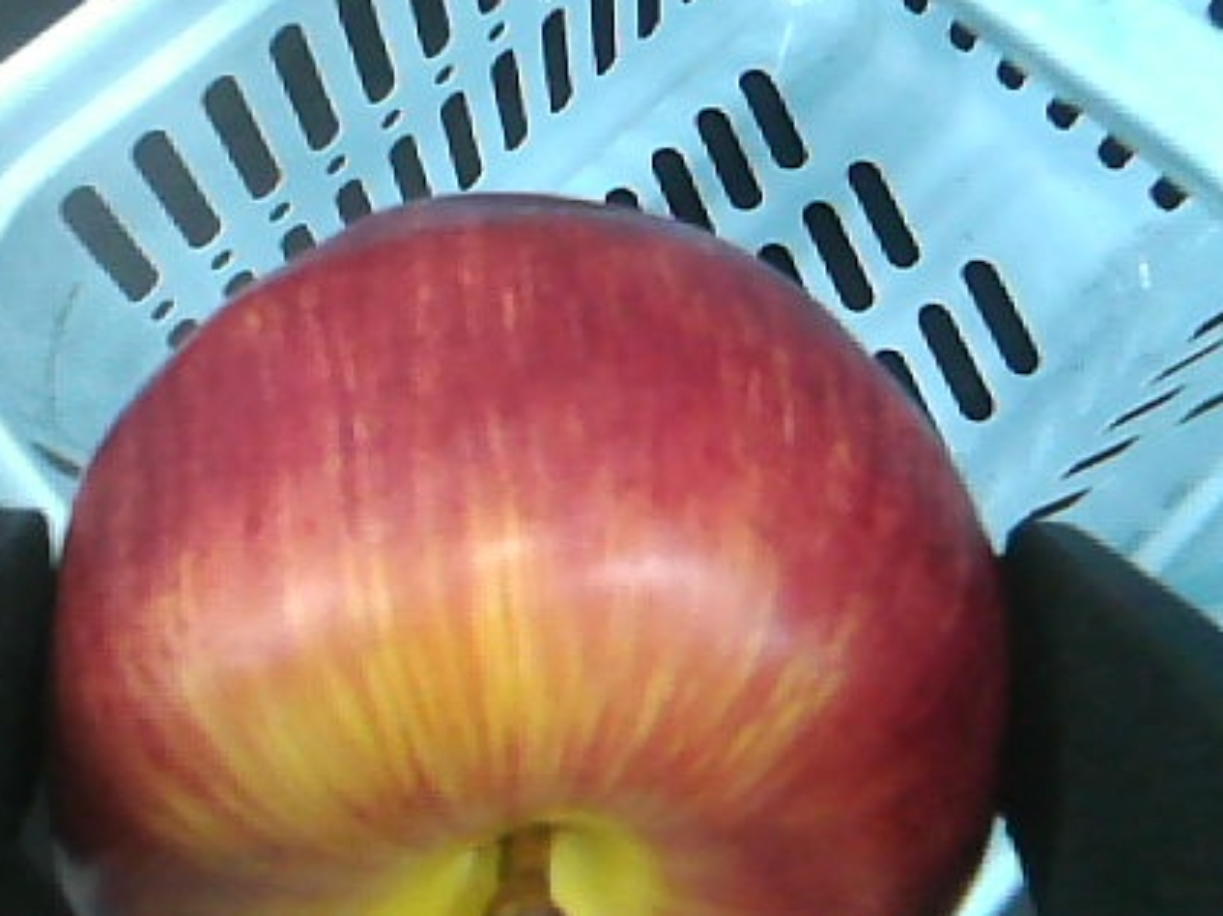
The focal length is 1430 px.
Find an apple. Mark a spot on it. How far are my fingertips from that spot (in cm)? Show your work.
Where the fingertips would meet: at (549, 619), depth ≈ 12.0 cm
Apple: at (531, 633), depth ≈ 9.9 cm
Forward = object depth − fingertip depth = 9.9 − 12.0 = -2.1 cm
Right of the fingertips ≈ -0.1 cm
Down from the fingertips ≈ -0.4 cm
Straight-line distance = √(forward² + right² + down²) = √((-2.1)² + (-0.1)² + (-0.4)²) = 2.1 cm
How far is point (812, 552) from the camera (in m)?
0.106
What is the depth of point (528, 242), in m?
0.120
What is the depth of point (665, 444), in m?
0.108
